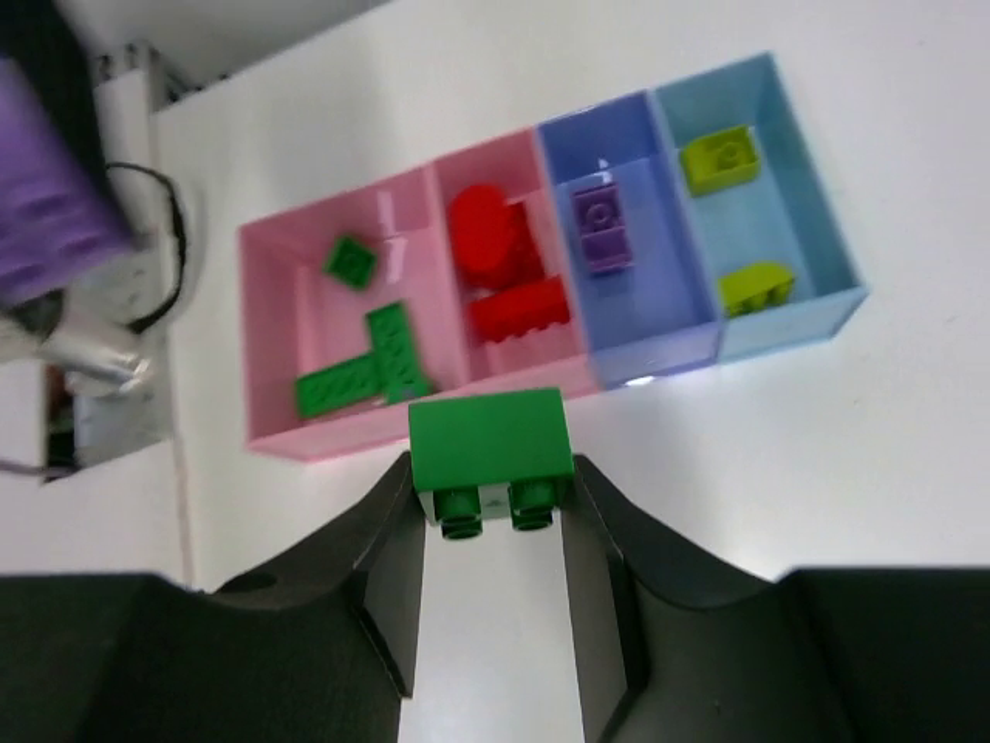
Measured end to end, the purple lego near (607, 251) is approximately 2 in.
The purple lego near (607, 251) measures 1 in across.
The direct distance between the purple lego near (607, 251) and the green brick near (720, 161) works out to 4 in.
